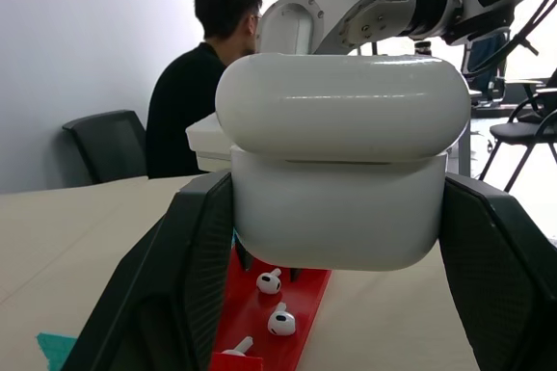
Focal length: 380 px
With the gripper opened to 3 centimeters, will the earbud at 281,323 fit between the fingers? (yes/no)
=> Yes.
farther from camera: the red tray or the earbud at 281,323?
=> The red tray.
